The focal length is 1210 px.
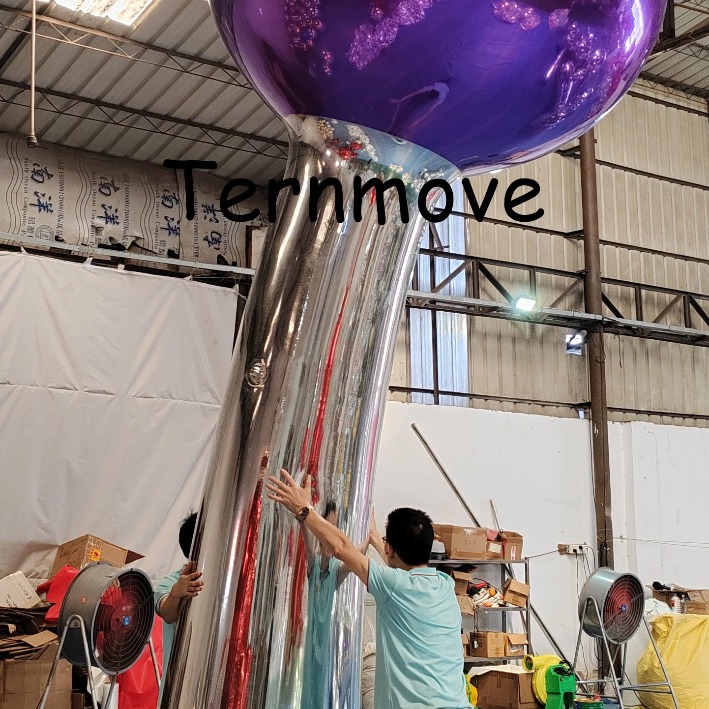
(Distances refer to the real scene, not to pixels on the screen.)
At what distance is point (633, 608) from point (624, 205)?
750 centimetres

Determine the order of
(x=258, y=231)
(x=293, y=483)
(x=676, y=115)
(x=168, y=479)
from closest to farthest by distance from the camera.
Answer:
(x=293, y=483) < (x=168, y=479) < (x=258, y=231) < (x=676, y=115)

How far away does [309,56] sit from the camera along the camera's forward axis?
9.26 feet

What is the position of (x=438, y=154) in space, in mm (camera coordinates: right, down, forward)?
(221, -528, 3175)

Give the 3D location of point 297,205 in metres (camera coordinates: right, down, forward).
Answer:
(-0.16, -0.43, 3.47)

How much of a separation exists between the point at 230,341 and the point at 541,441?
429 cm

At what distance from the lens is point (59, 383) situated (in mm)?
11838

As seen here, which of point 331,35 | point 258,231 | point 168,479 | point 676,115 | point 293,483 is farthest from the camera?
point 676,115

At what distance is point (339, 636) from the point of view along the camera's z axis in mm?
3529

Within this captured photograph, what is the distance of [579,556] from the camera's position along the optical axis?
15073 mm

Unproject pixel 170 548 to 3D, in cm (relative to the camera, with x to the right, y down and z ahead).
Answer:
(-180, 190, 1206)

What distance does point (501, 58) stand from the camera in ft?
8.72

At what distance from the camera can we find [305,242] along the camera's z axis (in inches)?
137

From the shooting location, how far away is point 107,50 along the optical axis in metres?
12.7

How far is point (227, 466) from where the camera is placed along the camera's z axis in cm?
346

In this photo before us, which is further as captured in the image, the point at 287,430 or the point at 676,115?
the point at 676,115

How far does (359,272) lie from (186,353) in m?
9.42

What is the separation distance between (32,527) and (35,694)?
2507 millimetres

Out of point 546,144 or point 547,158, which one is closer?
point 546,144

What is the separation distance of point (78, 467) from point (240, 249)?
433 cm

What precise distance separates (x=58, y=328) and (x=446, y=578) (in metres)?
8.53

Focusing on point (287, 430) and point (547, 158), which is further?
point (547, 158)

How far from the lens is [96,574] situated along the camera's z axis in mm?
7720
